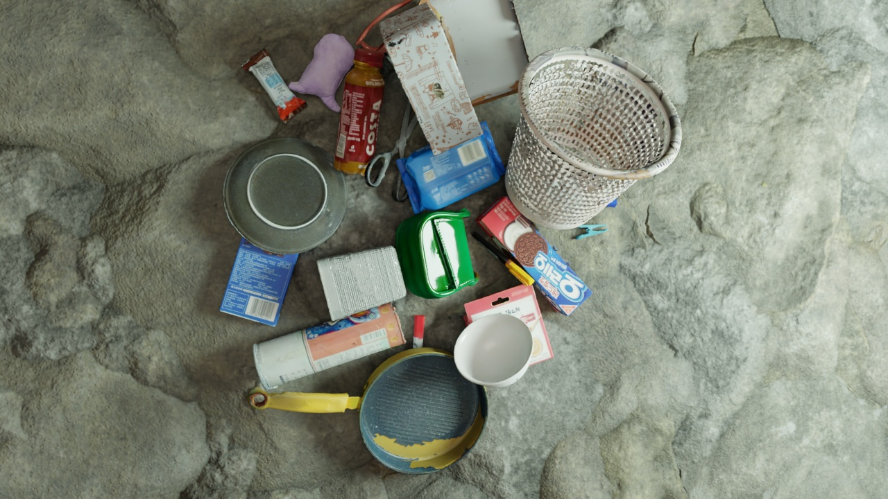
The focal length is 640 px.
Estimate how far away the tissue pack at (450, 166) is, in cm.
96.3
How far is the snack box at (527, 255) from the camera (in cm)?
99.0
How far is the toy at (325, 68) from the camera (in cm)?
94.5
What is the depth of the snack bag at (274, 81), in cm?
94.0
